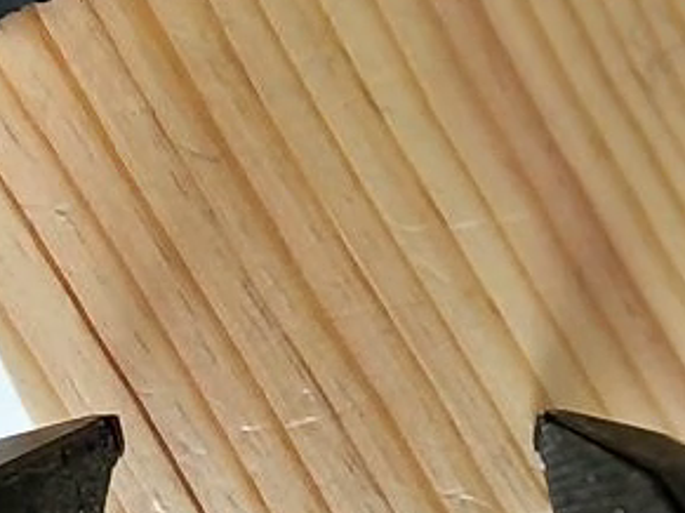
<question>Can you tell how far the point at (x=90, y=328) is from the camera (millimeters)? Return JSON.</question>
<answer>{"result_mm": 111}</answer>
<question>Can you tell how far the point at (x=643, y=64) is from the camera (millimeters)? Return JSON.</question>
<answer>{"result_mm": 121}</answer>
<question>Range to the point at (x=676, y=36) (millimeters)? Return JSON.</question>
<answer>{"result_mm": 122}</answer>
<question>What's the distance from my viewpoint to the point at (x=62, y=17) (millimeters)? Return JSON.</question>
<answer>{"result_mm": 123}</answer>
